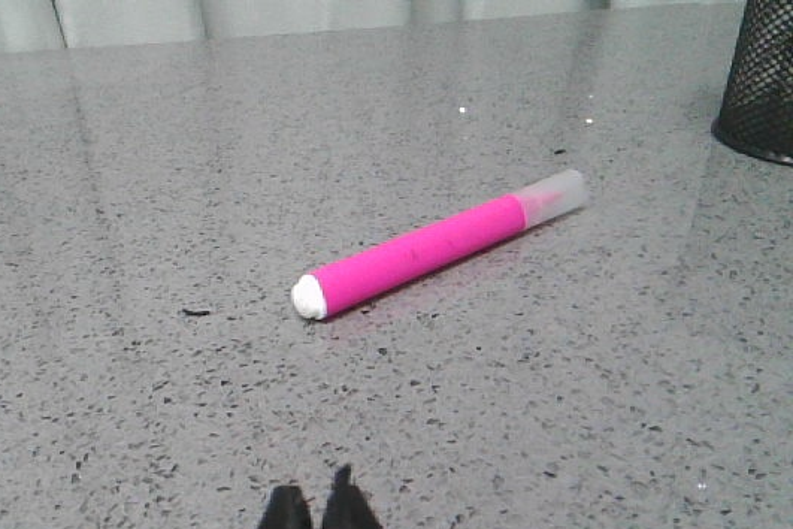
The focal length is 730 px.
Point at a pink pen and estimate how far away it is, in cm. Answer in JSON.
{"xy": [339, 284], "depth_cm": 23.4}
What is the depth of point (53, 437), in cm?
20.3
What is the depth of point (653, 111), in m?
0.38
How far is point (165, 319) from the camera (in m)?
0.25
